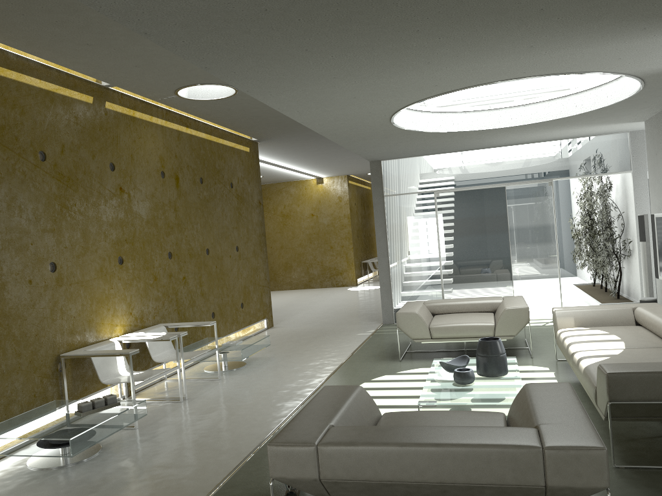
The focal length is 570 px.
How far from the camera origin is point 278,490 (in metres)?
3.49

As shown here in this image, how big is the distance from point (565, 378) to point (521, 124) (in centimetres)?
321

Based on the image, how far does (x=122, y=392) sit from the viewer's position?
19.8ft

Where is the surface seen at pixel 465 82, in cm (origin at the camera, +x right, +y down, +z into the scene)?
(112, -138, 478)

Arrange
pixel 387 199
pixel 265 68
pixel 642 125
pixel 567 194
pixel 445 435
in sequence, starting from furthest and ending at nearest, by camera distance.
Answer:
pixel 567 194
pixel 387 199
pixel 642 125
pixel 265 68
pixel 445 435

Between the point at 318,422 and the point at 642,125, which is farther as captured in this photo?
the point at 642,125

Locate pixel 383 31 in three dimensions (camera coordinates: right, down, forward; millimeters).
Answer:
(312, -1283, 3391)

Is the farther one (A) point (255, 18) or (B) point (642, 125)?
(B) point (642, 125)

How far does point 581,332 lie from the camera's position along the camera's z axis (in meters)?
5.37

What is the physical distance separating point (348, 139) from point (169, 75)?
7.45ft

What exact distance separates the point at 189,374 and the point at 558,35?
538 centimetres

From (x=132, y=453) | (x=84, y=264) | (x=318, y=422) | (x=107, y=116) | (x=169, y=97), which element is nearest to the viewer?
(x=318, y=422)

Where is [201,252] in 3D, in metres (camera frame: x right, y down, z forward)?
(-1.78, 0.07, 7.86)

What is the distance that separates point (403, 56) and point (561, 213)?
1180cm

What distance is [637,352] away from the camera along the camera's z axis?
441cm

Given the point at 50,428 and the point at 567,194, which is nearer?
the point at 50,428

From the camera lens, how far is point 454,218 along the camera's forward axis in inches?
358

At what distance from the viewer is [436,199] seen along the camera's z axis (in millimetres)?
9157

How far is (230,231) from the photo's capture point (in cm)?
881

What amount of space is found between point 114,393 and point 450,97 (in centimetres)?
484

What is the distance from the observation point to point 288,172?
15.2m

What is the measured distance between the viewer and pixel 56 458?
14.3 feet

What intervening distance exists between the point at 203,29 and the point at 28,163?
2.70m
